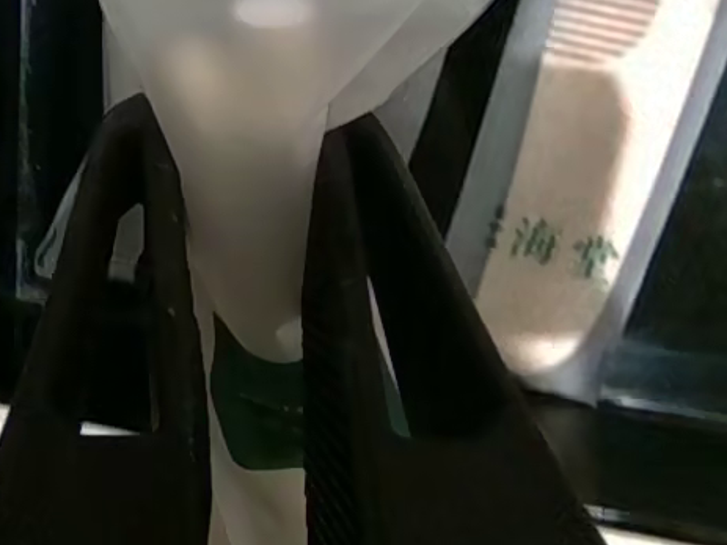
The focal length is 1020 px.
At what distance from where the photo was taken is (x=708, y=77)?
0.671 feet

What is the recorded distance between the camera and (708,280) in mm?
218

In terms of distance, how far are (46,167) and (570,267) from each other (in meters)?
0.114

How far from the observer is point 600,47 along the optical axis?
0.204 m

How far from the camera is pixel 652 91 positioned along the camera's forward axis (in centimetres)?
20.6

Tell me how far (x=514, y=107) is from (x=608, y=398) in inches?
2.49

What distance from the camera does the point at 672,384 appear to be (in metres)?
0.225

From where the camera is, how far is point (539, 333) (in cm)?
22.3

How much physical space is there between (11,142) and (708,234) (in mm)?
145

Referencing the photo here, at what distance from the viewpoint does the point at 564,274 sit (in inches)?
8.62

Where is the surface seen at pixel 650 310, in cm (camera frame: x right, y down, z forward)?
(5.5, 0.7, 22.1)

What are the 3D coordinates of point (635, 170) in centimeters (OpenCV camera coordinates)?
(5.1, -2.0, 21.2)

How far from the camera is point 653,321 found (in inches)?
8.72

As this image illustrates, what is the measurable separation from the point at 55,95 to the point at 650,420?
0.142 m

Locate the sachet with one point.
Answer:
[270, 68]
